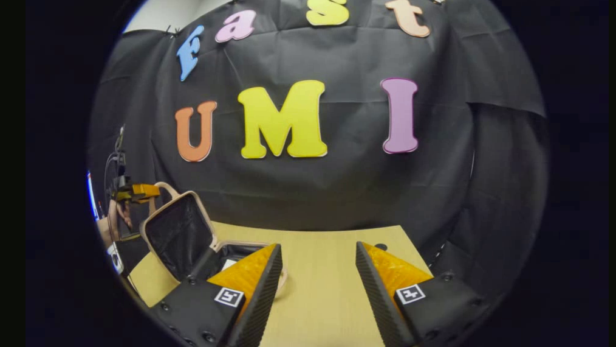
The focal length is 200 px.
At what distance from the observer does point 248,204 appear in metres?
0.903

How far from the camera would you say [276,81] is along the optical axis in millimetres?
734

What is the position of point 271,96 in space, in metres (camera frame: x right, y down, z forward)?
(-0.153, -0.361, 0.761)

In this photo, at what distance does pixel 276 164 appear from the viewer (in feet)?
2.712

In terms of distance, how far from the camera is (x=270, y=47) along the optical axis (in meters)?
0.698

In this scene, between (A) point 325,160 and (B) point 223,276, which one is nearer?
(B) point 223,276

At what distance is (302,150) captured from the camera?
2.606 feet

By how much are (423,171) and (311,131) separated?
51.3cm

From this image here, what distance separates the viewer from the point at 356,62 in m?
0.669

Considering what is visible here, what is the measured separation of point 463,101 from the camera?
0.643m

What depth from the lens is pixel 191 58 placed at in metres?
0.769

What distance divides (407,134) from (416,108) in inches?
5.21

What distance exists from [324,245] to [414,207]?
44.3 cm

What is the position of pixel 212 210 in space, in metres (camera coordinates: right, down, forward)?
(-0.506, 0.221, 0.950)

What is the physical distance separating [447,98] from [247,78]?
88.0 cm

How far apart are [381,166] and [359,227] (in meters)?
0.328

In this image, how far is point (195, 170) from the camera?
2.976 ft

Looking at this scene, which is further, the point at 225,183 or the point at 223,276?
the point at 225,183

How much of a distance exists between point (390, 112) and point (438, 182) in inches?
16.26

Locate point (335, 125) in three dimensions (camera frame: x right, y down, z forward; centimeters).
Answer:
(10.7, -21.4, 75.0)
